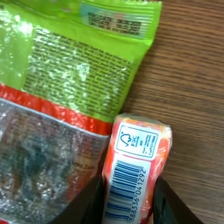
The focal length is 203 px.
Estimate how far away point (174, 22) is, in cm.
13.6
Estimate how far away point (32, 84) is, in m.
0.122
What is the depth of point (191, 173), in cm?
13.8
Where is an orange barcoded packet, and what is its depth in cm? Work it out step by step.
Location: (134, 168)
Edge pixels: (103, 165), (156, 178)
Size in the image = sqrt((156 - 103)**2 + (178 - 165)**2) = 55 px
Real size ~ 2.3 cm
Depth = focal length * real size / size in the image = 203 * 2.3 / 55 = 8.5 cm
